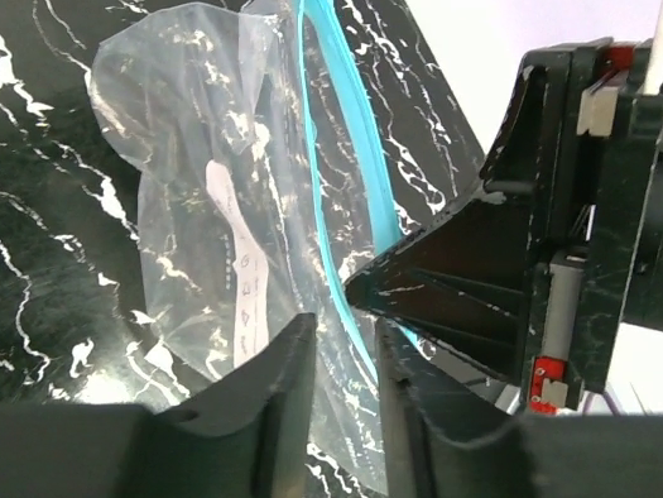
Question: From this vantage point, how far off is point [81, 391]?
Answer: 30.5 cm

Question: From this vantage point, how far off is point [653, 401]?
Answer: 71.8 cm

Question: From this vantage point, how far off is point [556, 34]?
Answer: 51.7 cm

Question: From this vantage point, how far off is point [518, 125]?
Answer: 12.8 cm

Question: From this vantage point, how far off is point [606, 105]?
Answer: 10.0 cm

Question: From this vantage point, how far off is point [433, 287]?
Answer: 17.3 cm

